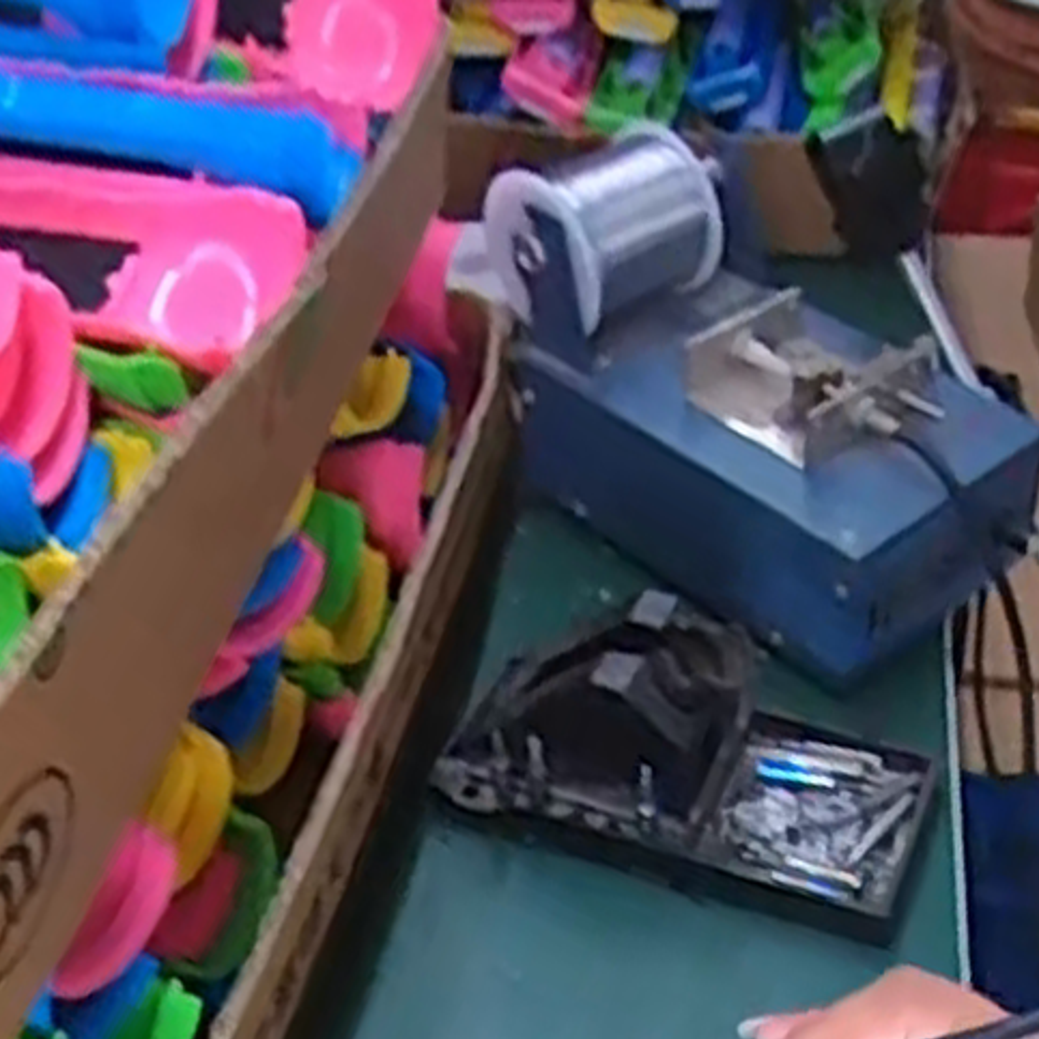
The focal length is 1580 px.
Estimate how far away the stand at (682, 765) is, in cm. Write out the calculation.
Endpoints: (493, 682), (928, 817)
True size ≈ 14.9 cm
Apparent size = √((928 − 493)² + (817 − 682)²) = 455 px
Depth = focal length × true size ÷ apparent size = 1580 × 14.9 ÷ 455 = 51.7 cm
